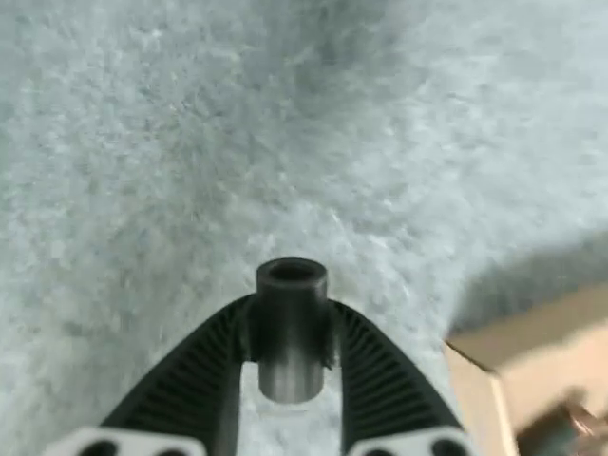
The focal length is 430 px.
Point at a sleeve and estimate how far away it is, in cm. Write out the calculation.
Pixel: (292, 333)
Edges: (244, 331), (336, 331)
Size in the image = 336 - 244 = 92 px
Physical size ≈ 2.5 cm
Distance = focal length × physical size / size in the image = 430 × 2.5 / 92 = 11.7 cm
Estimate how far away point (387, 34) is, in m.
0.23
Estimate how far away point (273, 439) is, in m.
0.24
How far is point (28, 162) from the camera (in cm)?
20.2
